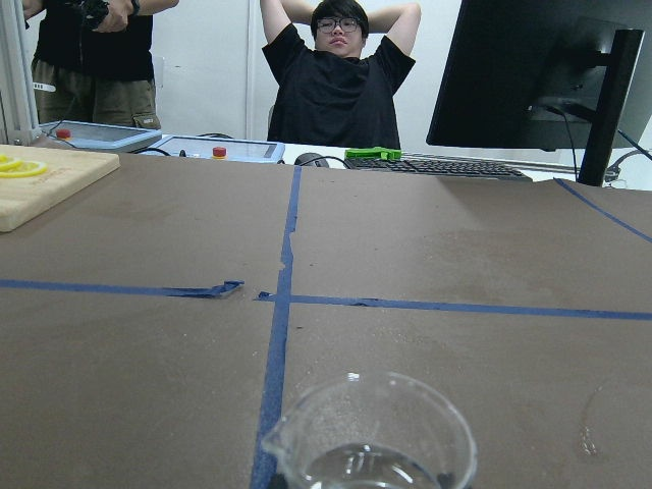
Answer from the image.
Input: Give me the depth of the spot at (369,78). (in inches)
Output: 55.9
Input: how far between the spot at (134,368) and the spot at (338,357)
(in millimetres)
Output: 114
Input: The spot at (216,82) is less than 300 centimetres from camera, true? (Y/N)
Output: Y
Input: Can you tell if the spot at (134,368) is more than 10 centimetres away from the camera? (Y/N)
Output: Y
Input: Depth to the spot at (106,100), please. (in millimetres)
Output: 1575
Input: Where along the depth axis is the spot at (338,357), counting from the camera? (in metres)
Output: 0.281
